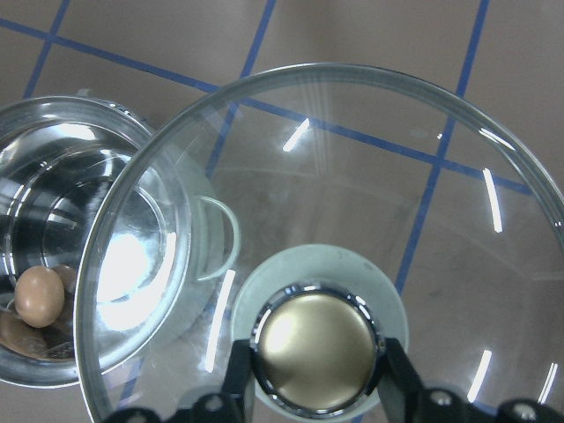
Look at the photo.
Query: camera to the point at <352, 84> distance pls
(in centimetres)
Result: 21
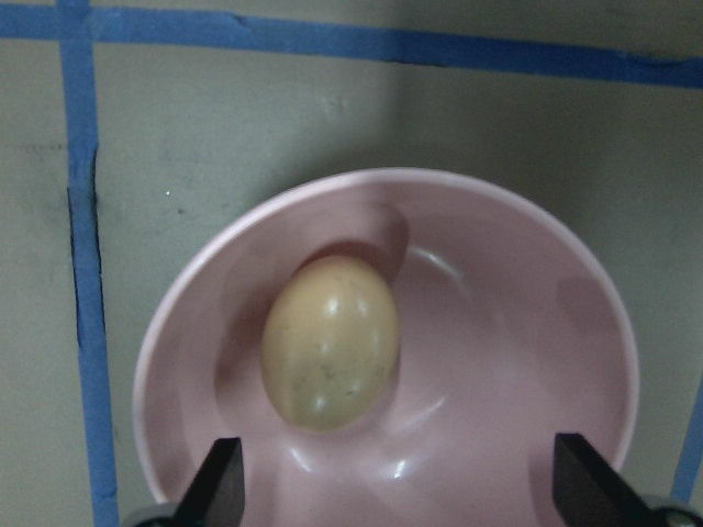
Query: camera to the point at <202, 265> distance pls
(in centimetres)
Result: 12
